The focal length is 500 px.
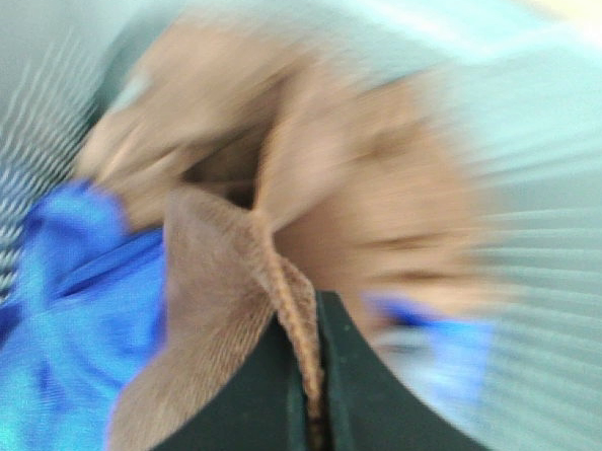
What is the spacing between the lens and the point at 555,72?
12.61 inches

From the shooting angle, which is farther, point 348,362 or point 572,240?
point 572,240

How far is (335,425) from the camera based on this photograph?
0.070 meters

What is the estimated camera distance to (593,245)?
0.342 meters

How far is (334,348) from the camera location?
91 millimetres

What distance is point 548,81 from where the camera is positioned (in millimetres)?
324

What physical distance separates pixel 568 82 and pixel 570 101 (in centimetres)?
1.3

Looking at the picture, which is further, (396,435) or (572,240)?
(572,240)

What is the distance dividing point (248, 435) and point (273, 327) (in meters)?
0.034

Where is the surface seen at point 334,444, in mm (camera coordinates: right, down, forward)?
(4, 28, 66)

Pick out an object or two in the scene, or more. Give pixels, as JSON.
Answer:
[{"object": "blue cloth", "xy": [66, 310]}, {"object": "rust-brown towel", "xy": [242, 281]}]

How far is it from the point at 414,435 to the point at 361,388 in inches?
0.54

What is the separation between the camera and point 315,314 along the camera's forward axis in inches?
4.11

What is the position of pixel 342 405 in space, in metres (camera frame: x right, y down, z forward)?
(0.006, 0.026, 0.074)

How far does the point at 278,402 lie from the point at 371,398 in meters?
0.014

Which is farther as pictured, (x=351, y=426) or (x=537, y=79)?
(x=537, y=79)

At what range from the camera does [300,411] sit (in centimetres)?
7.4

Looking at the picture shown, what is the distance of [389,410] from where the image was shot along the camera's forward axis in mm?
72
